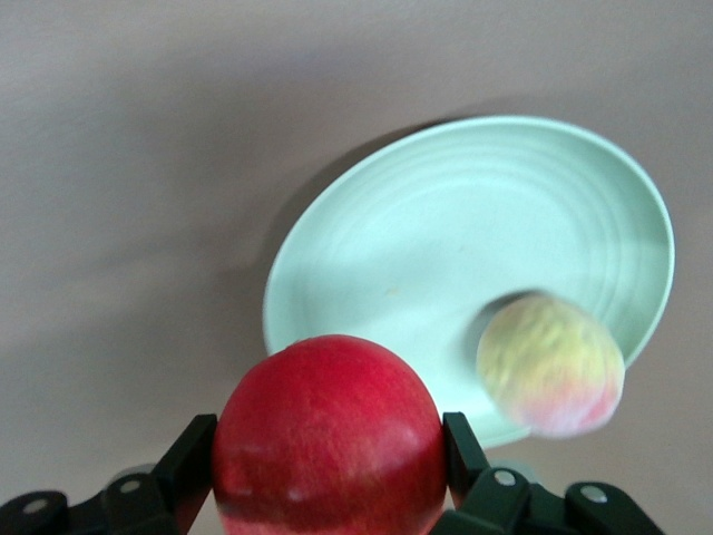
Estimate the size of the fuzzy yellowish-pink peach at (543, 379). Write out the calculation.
True size ≈ 7.4 cm
Opposite edges: (517, 423), (584, 312)
Apparent size = √((584 − 517)² + (423 − 312)²) = 130 px
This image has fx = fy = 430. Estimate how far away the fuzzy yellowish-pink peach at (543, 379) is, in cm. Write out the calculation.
Depth = focal length × true size / apparent size = 430 × 7.4 / 130 = 24.5 cm
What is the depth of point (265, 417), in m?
0.124
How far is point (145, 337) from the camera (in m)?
0.265
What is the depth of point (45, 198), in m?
0.217
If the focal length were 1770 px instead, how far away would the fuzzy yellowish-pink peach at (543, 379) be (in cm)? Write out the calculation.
Depth = focal length × true size / apparent size = 1770 × 7.4 / 130 = 100.8 cm
